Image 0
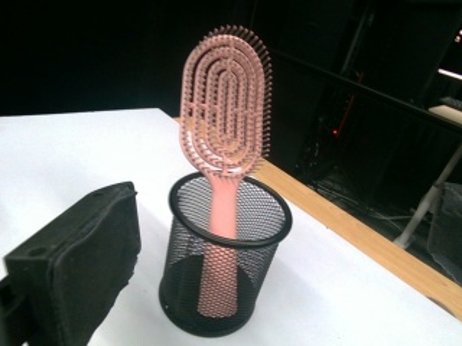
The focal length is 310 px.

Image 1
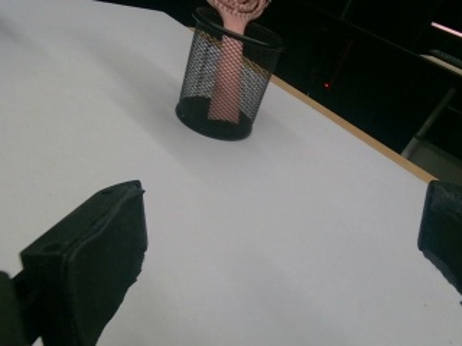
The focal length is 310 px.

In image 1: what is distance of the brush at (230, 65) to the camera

270 millimetres.

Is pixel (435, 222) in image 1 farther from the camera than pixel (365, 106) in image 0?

No.

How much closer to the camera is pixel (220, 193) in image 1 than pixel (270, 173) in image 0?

291 millimetres.

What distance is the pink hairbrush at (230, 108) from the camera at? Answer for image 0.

266 millimetres.

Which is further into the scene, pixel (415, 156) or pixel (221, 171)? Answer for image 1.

Pixel (415, 156).

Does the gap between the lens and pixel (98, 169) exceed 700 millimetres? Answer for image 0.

No.

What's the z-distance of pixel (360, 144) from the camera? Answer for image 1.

414 millimetres.

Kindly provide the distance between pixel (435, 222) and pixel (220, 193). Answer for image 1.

177 millimetres.

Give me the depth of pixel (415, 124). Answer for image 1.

1498 millimetres.

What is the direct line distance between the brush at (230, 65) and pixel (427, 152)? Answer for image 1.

1590 millimetres.

